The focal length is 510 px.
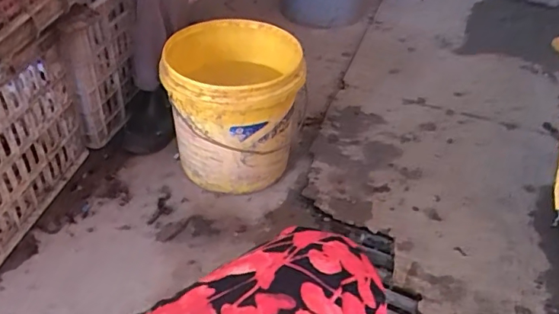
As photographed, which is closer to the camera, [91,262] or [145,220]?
[91,262]

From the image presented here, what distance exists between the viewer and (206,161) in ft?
3.369

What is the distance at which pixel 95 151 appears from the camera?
1.172 m

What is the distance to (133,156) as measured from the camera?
1160 millimetres

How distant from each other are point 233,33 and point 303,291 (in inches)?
34.24

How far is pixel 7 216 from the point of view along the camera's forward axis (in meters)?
0.906

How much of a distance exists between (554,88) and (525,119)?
133mm

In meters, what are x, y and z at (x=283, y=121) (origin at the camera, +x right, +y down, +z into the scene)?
(0.008, -0.068, 0.979)

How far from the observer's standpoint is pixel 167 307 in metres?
0.332

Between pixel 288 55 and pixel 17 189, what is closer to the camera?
pixel 17 189

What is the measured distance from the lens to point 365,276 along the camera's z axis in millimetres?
352

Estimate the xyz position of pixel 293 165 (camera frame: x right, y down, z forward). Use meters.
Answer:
(0.031, 0.017, 1.108)

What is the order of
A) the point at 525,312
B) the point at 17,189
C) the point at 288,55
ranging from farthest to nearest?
the point at 288,55
the point at 17,189
the point at 525,312

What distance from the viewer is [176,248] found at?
3.117 feet

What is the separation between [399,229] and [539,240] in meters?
0.256

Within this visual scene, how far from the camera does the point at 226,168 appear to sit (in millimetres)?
1012

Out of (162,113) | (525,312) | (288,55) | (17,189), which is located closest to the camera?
(525,312)

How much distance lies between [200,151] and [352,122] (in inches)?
16.28

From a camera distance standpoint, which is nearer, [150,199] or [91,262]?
[91,262]

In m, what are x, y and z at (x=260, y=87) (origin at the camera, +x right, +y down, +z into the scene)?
(-0.032, -0.119, 0.869)

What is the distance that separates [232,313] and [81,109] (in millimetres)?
896

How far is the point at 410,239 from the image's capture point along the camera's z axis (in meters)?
0.942

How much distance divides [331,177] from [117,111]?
21.58 inches
